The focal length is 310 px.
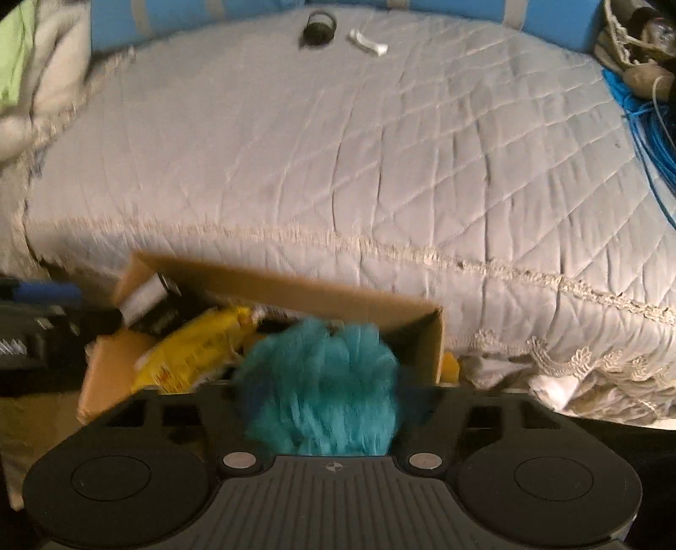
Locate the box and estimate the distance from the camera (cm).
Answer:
(339, 296), 20.7 cm

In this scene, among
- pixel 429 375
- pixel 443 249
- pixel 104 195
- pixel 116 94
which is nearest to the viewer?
pixel 429 375

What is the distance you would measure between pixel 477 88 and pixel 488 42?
0.17 m

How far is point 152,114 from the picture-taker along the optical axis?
0.36 m

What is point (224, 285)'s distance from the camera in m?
0.25

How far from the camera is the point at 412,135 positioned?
0.887 feet

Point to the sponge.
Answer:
(320, 389)

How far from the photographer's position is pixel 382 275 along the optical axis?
25.5 centimetres

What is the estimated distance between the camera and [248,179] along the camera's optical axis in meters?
0.28

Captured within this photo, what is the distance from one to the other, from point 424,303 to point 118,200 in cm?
35.7

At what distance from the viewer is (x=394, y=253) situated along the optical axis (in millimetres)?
249

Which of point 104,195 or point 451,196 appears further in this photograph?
point 104,195

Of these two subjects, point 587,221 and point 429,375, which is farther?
point 587,221

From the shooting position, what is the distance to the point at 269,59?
37.5cm

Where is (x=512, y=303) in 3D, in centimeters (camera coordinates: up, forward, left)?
(-0.8, 23.2, -14.8)

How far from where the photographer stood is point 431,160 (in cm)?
25.6

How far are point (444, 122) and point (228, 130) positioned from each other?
0.23m

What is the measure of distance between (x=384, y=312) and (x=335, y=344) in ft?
0.29

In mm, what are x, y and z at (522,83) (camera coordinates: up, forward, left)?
(276, 292, -249)
